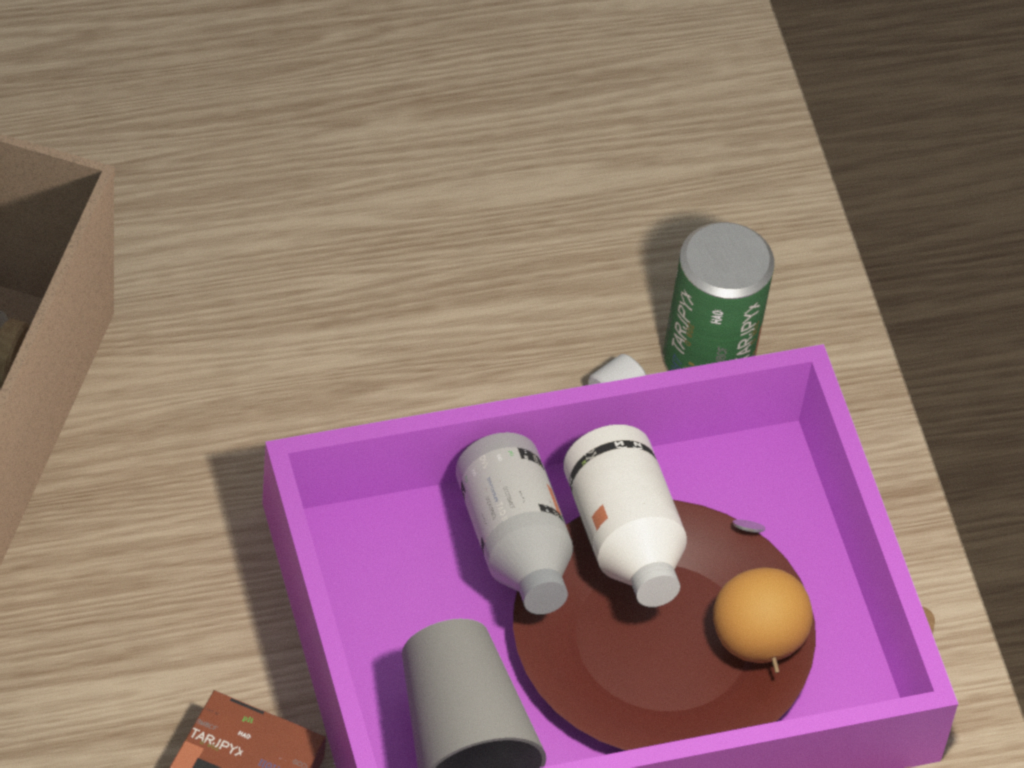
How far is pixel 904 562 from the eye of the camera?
2.933 metres

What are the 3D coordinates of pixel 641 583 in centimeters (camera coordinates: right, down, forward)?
(8.7, 13.3, 290.2)

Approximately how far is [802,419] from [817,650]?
187mm

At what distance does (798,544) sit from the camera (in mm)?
3022

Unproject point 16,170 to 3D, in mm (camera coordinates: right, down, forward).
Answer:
(-340, -147, 2984)

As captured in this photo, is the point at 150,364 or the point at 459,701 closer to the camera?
the point at 459,701

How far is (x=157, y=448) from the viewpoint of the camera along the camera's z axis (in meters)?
3.032

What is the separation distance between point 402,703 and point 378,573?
105mm

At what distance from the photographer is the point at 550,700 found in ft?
9.551

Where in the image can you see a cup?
(465,701)

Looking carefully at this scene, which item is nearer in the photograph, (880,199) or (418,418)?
(418,418)

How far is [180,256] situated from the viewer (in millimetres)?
3130

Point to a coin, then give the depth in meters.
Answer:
(749,525), 2.993 meters

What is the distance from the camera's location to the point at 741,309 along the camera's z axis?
3.012 metres

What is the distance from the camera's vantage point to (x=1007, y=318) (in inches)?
168.56

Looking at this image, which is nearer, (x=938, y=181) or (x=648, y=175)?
(x=648, y=175)

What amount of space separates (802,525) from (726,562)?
69 mm

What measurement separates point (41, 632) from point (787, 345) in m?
0.583

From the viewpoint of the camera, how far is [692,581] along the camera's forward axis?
299.3 cm
